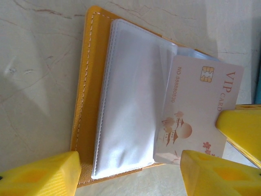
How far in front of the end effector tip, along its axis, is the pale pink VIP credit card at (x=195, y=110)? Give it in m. 0.038 m forward.
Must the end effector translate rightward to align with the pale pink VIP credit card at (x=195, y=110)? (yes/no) yes
